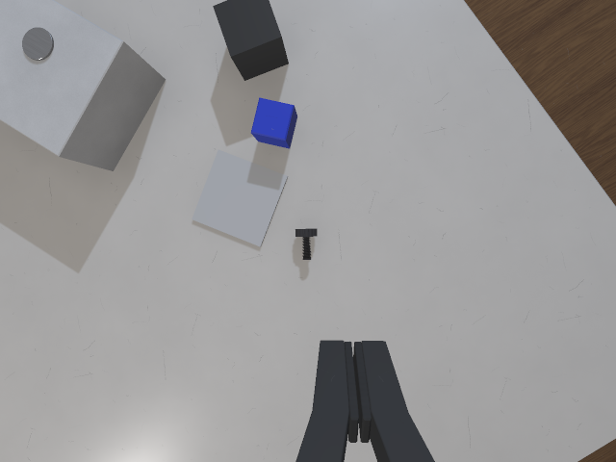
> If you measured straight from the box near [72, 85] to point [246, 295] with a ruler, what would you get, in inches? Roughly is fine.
~8 in
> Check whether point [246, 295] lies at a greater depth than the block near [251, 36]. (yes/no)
yes
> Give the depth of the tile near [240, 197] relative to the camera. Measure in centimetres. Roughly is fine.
~31 cm
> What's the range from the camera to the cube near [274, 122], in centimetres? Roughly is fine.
~28 cm
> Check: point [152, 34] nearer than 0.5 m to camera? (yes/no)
yes
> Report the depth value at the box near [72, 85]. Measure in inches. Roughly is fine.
~10 in
